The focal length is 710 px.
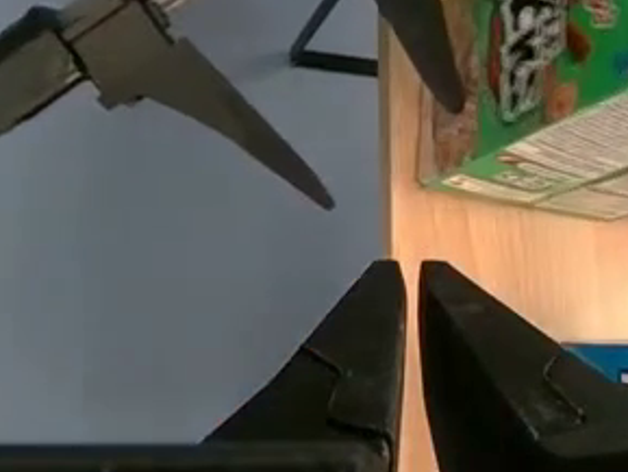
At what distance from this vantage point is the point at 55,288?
359 millimetres

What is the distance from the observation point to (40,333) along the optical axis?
0.354m

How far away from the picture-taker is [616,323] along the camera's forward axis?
10.92 inches

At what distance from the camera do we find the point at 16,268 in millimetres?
355

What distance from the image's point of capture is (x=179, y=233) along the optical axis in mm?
380

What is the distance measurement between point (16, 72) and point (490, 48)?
0.138 meters

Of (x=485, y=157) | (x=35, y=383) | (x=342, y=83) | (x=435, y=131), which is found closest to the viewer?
(x=485, y=157)

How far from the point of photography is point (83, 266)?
0.364 meters

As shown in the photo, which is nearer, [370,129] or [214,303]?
[214,303]

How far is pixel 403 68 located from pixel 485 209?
6.3 cm

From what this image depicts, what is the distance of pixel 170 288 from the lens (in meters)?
0.375

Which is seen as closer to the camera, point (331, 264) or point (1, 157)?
point (1, 157)

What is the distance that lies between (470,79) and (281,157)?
0.069 m

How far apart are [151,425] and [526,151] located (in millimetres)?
241

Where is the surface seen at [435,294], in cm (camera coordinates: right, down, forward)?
(1.6, 0.7, 9.1)

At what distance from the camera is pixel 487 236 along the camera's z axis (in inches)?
10.52

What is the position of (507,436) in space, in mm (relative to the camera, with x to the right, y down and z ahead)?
(17, 18, 64)

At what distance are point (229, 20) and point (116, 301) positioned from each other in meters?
0.169

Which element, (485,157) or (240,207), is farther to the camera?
(240,207)

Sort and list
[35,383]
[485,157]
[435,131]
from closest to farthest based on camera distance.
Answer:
[485,157] < [435,131] < [35,383]

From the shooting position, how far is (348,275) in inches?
15.93

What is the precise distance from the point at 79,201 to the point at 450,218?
200 millimetres

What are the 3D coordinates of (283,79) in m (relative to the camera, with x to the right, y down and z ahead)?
(-0.017, -0.092, 0.410)
